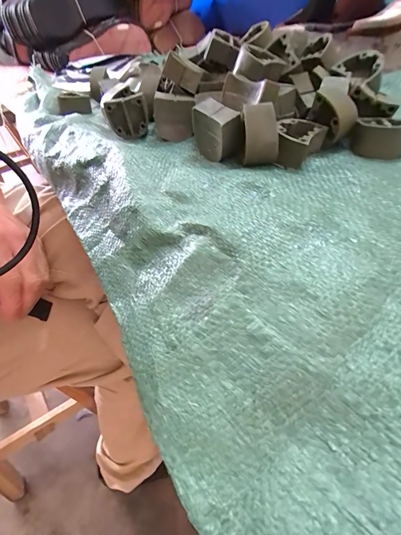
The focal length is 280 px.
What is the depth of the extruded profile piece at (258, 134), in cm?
23.2
